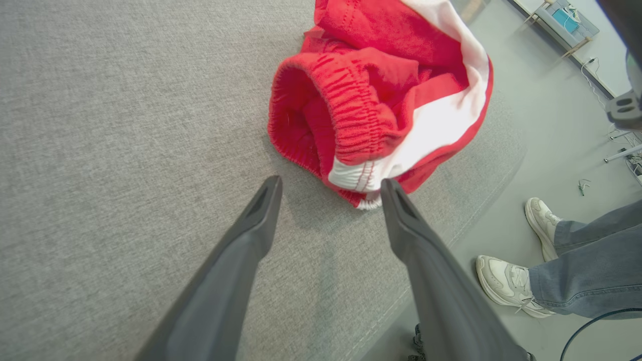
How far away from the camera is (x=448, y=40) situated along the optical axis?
0.162 meters

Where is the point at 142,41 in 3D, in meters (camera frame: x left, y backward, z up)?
(0.114, -0.152, 0.085)

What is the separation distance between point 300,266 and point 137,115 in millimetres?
124

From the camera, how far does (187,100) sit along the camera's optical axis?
145mm

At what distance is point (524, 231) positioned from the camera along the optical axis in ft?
2.558

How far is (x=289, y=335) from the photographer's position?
129mm

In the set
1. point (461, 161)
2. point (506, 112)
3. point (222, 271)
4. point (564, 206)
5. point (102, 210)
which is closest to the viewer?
point (222, 271)

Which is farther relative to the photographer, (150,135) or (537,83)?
(537,83)

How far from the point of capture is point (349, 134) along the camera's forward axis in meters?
0.092

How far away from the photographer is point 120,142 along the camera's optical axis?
121mm

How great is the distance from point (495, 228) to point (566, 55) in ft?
9.658

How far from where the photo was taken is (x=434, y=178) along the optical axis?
0.737ft

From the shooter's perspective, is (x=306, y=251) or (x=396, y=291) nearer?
(x=306, y=251)

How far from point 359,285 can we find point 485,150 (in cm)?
24.5

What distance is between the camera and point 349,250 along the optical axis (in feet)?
0.527

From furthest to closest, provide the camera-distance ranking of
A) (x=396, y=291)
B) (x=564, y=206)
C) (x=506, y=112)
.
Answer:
1. (x=564, y=206)
2. (x=506, y=112)
3. (x=396, y=291)

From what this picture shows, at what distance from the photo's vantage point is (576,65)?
240.3 centimetres

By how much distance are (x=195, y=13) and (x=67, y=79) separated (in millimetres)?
102

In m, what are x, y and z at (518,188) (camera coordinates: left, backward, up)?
(-0.748, -0.891, -0.058)

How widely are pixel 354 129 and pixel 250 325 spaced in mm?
108

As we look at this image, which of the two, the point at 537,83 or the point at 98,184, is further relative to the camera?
the point at 537,83

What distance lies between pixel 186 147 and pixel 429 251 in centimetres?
12.9

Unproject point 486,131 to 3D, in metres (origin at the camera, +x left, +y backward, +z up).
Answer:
(-0.214, -0.308, 0.054)
